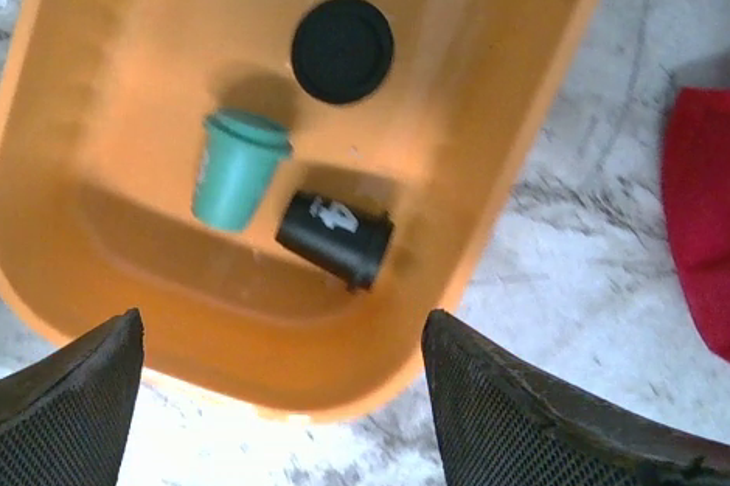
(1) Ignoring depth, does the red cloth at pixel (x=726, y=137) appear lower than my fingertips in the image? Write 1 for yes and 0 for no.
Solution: 0.
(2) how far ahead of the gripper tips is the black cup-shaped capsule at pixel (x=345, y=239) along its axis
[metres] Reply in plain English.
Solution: About 0.076m.
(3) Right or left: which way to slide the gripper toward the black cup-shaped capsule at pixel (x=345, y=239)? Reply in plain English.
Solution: It's right for the black cup-shaped capsule at pixel (x=345, y=239).
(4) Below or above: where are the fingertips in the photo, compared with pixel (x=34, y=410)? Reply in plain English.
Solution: The fingertips appear above pixel (x=34, y=410) in the photo.
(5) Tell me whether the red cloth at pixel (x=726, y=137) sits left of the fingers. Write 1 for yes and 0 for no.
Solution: 0
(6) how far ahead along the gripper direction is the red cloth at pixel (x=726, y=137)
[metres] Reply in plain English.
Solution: 0.110m.
